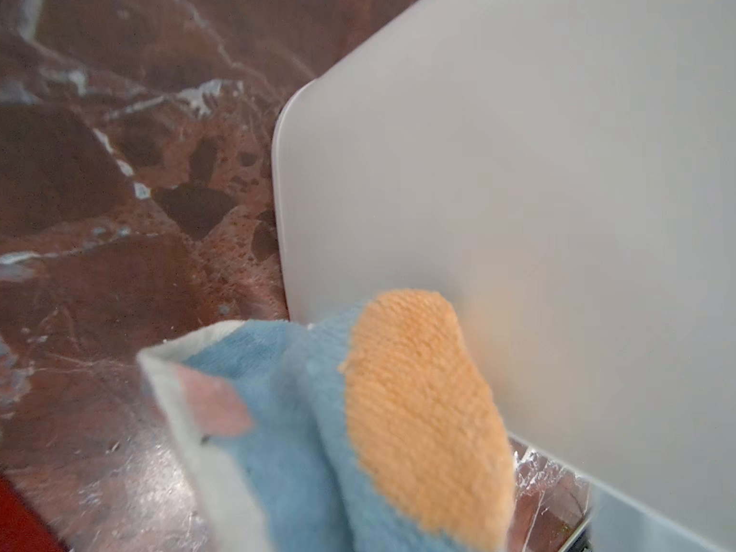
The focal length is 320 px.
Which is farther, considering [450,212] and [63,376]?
[63,376]

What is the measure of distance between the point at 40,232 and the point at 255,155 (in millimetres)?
86

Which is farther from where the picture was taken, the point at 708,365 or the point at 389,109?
the point at 389,109

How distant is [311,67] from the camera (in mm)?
169

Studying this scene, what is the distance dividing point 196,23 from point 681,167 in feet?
0.581

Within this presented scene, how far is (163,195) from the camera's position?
0.144m

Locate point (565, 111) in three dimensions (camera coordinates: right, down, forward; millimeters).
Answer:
(40, -31, 64)

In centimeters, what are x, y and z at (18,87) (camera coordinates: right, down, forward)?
(-12.2, -6.2, 11.8)

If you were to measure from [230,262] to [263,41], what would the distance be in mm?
101

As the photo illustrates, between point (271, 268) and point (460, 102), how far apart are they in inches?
4.88

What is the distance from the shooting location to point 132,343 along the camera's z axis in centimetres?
14.5

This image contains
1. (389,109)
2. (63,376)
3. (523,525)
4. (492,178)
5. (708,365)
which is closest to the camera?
(708,365)

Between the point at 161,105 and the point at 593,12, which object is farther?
the point at 161,105

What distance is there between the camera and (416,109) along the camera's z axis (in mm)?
91

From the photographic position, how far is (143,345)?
147 millimetres

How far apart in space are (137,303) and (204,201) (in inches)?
1.98

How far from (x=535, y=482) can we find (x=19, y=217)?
46.5cm

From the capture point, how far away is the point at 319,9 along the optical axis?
168mm

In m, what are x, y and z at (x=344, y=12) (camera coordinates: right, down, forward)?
(-0.012, -0.134, 0.175)

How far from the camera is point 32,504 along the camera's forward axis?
134 mm

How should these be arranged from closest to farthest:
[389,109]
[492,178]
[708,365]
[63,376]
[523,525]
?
[708,365]
[492,178]
[389,109]
[63,376]
[523,525]

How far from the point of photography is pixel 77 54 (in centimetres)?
12.5

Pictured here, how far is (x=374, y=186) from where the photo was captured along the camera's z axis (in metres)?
0.110
